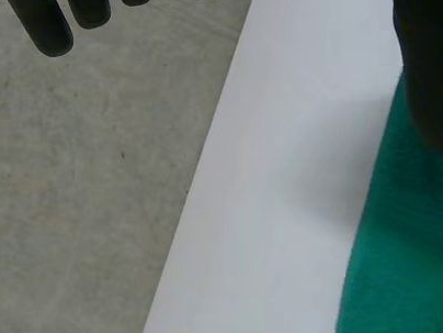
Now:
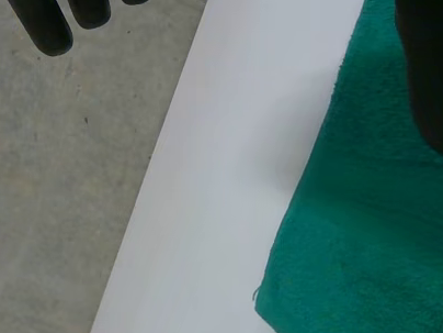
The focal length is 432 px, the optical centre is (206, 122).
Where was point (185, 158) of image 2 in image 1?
[228, 195]
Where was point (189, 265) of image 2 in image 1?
[238, 311]
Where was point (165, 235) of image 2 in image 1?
[208, 277]
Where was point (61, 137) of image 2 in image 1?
[99, 173]
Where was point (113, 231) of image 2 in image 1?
[151, 269]
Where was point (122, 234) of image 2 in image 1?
[160, 272]
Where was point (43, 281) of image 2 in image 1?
[80, 322]
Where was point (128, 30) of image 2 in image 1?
[164, 63]
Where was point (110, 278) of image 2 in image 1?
[148, 318]
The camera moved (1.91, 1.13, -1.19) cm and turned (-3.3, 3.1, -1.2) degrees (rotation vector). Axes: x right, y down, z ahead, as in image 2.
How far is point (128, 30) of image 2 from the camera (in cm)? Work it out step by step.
In image 1: (164, 63)
Lens distortion: small
Without the rotation = (164, 63) rotated by (3.3, -3.1, 1.2) degrees = (141, 36)
Parallax in x = 141 - 128 = 13 px
Pixels from centre = 141 - 206 = -65 px
Depth = (focal length × move right - pixels from centre × move ahead) / parallax = (432 × 1.91 - (-65) × (-1.19)) / 13 = (825.12 - 77.35) / 13 = 747.77 / 13 = 57.5 cm
